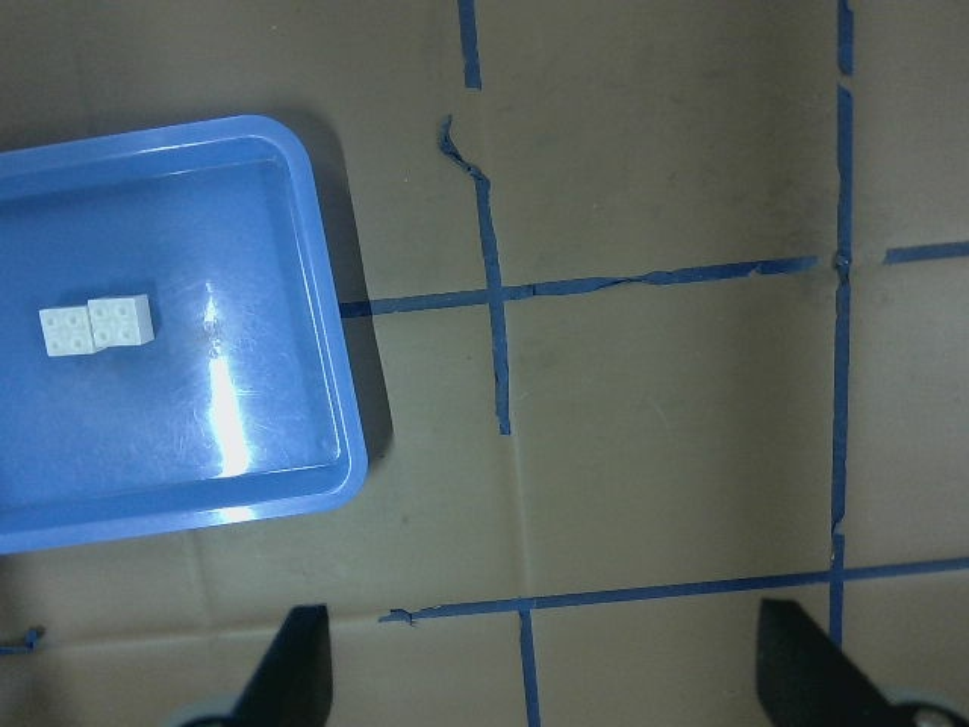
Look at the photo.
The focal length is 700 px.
Q: the 3d offset from hand to the block at column 65, row 326 in hand frame
[cm]
A: left by 29.6 cm; up by 4.8 cm; forward by 31.8 cm
